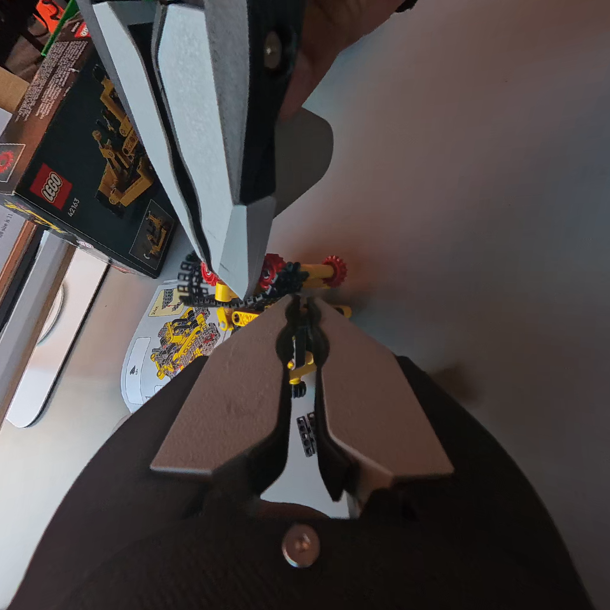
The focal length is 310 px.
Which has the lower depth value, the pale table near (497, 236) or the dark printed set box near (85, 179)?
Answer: The pale table
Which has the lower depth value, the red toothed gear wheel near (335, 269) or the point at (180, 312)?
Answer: The red toothed gear wheel near (335, 269)
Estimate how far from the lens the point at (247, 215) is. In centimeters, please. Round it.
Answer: 10cm
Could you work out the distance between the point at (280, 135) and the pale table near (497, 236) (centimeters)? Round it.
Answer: 13cm
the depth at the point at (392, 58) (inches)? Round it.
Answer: 10in
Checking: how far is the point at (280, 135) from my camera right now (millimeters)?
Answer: 110mm
